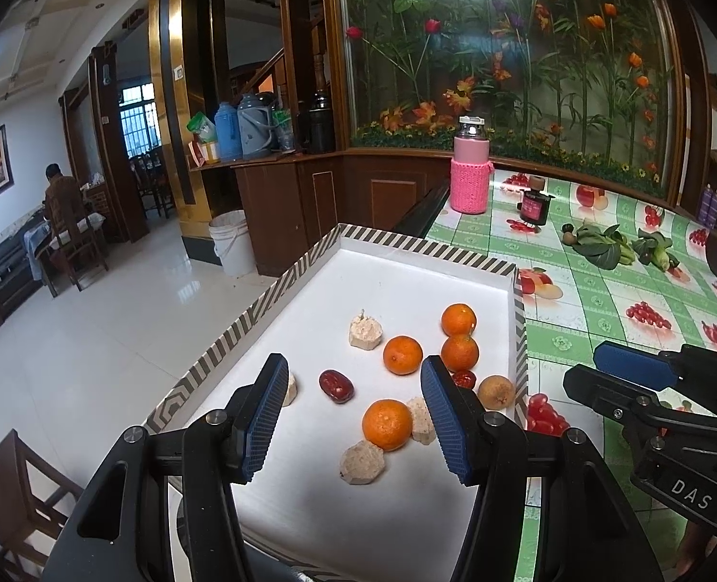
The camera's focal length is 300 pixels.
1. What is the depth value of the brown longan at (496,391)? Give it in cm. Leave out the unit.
18.9
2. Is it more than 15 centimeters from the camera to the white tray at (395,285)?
Yes
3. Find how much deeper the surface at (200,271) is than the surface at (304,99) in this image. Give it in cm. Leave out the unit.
63.1
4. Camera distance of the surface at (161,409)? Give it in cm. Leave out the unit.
15.3
